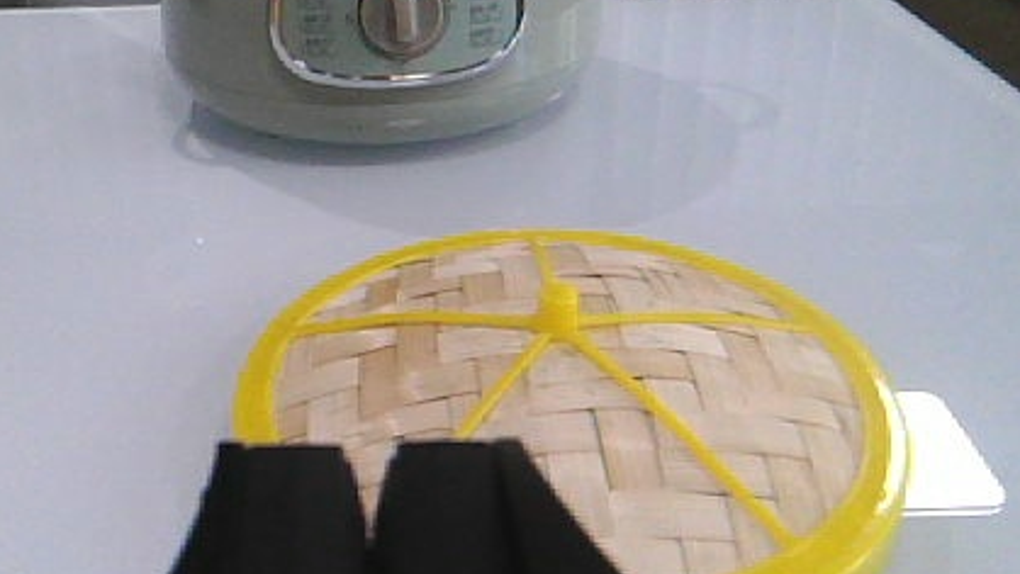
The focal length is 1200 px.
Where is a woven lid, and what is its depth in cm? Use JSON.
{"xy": [585, 395], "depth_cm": 36.9}
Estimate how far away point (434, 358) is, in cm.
39.3
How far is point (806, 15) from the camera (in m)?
0.81
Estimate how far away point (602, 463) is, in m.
0.35
